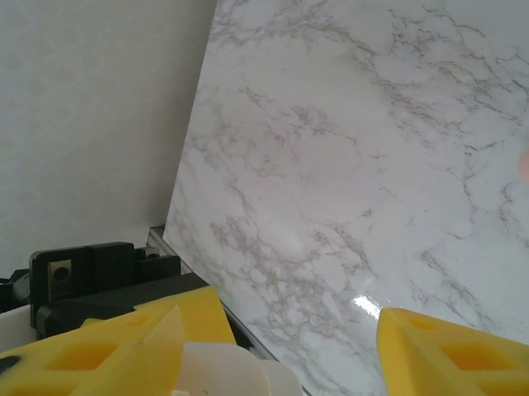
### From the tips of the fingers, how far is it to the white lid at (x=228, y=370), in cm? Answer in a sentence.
It measures 2 cm.

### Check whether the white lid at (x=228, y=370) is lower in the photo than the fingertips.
Yes.

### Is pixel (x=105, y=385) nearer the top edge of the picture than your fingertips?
No.

